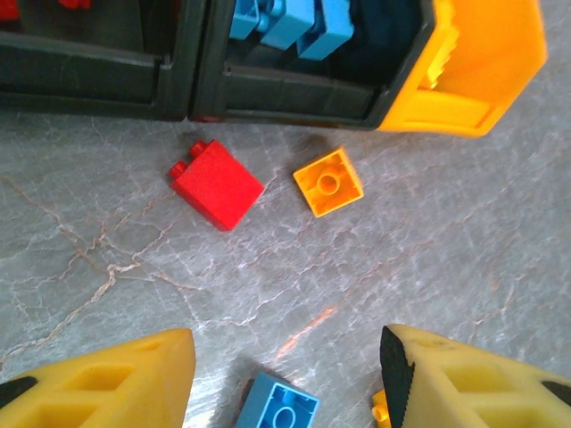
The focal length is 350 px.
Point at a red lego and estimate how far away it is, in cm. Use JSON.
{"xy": [220, 189], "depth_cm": 18.2}
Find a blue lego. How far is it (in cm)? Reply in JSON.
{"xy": [334, 28], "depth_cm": 20.4}
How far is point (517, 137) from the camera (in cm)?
36.7
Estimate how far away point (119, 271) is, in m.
0.168
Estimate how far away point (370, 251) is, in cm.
25.0
